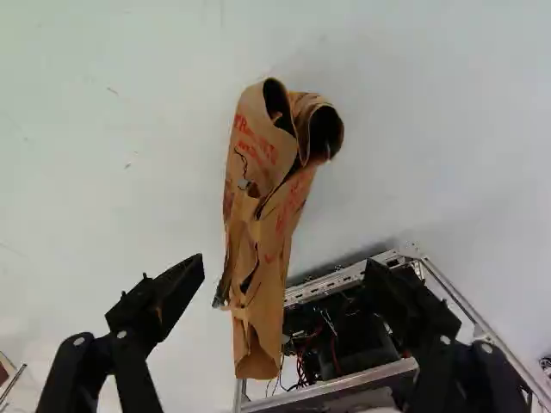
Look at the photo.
How far away does the spot at pixel <416, 107> sit from the point where this was shot in cm?
=> 42.5 centimetres
Would you say the spot at pixel <405, 86> sits under 90 centimetres away from the camera?
=> Yep
I'm trying to figure out how much farther back the spot at pixel <103, 230> is than the spot at pixel <245, 24>. Any idea in cm?
=> 18.4 centimetres
What's the camera depth reading for the spot at pixel <104, 209> in cm?
=> 49.3 centimetres
